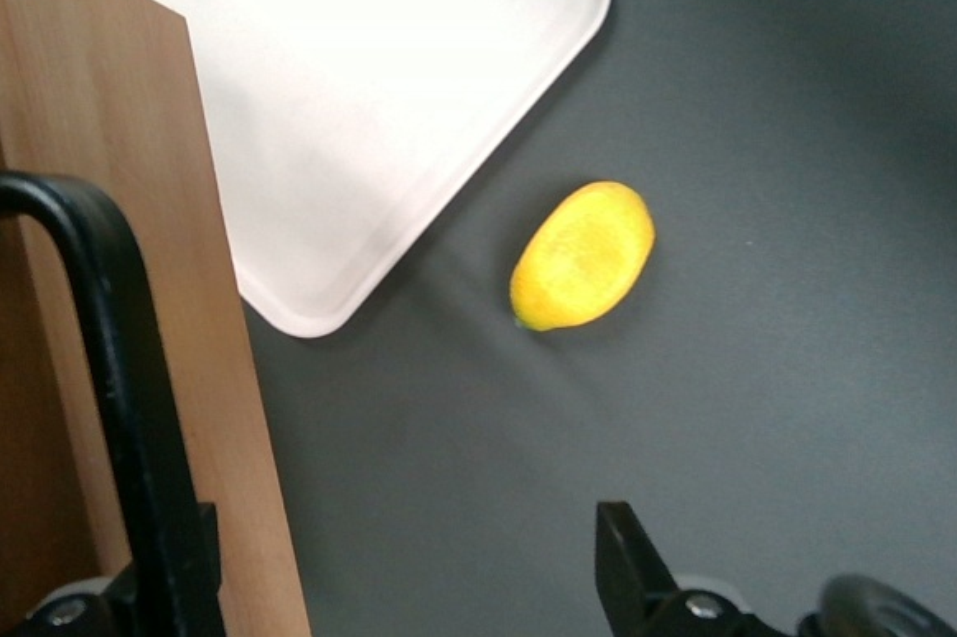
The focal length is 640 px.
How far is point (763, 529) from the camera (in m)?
0.35
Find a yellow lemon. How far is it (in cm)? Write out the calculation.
Position in the image: (587, 254)
Edge pixels: (520, 322), (643, 199)
Size in the image = sqrt((643 - 520)**2 + (322 - 199)**2) = 174 px
True size ~ 8.7 cm
Depth = focal length * true size / size in the image = 640 * 8.7 / 174 = 32.0 cm
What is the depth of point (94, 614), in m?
0.10
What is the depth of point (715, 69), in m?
0.33
